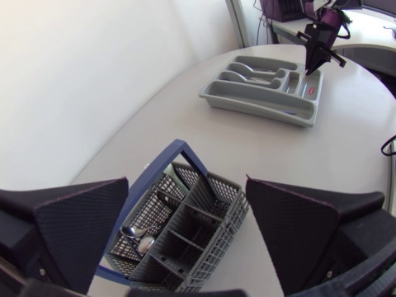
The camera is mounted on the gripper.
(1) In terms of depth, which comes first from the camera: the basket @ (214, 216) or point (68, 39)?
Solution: The basket @ (214, 216)
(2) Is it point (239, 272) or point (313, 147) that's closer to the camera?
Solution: Point (239, 272)
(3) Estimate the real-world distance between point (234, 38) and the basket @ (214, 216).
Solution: 127.9 centimeters
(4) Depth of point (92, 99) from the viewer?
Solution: 59.2 centimeters
